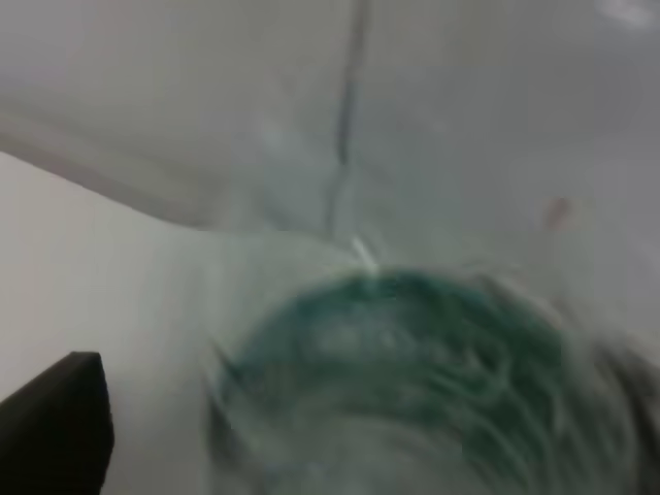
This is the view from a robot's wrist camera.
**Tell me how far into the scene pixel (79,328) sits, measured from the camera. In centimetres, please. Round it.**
19 cm

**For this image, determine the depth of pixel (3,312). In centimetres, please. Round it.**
19 cm

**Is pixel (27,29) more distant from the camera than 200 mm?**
yes

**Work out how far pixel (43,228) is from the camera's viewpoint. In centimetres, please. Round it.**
22 cm

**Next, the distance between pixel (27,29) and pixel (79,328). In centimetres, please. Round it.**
21 cm

